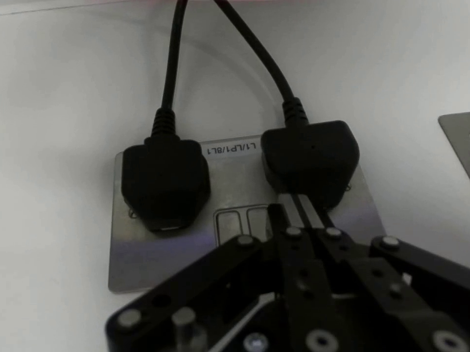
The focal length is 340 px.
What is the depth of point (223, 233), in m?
0.182
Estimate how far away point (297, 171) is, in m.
0.171
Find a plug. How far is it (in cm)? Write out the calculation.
Pixel: (166, 186)
Edge pixels: (128, 205), (200, 146)
Apparent size = sqrt((200 - 128)^2 + (205 - 146)^2) = 93 px
Physical size ≈ 5.0 cm
Depth = focal length * physical size / apparent size = 340 * 5.0 / 93 = 18.3 cm
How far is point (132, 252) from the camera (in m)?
0.179
